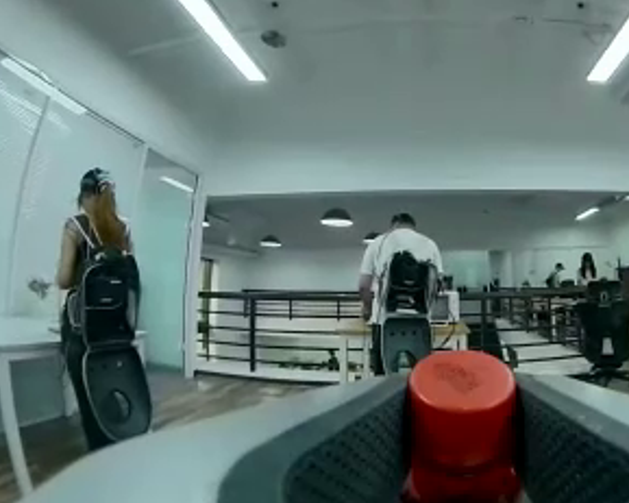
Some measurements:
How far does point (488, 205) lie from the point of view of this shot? about 5.04 meters
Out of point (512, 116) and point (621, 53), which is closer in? point (621, 53)
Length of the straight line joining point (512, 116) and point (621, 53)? about 1.67 meters
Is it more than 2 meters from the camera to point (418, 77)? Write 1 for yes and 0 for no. 1
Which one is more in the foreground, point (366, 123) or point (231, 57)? point (231, 57)
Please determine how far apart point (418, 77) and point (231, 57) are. about 2.21 meters
